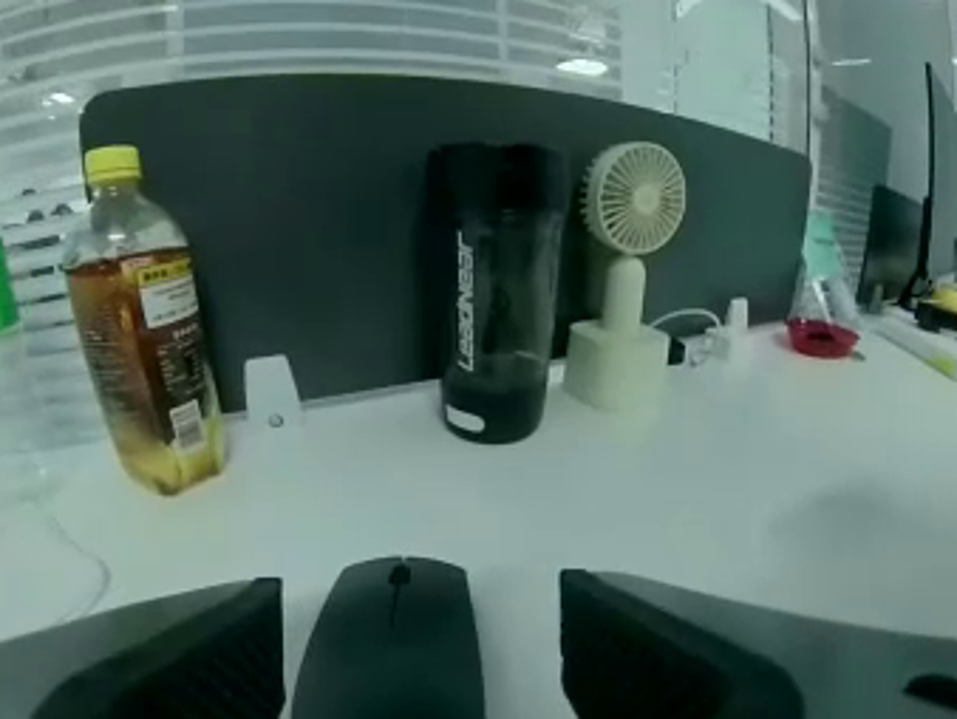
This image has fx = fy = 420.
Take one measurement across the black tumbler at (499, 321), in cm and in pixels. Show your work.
True size ≈ 18.7 cm
Edge pixels: (499, 148), (499, 443)
Size in the image = 443 − 148 = 295 px
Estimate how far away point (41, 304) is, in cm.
26.9
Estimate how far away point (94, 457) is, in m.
0.277
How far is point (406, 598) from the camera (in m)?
0.151
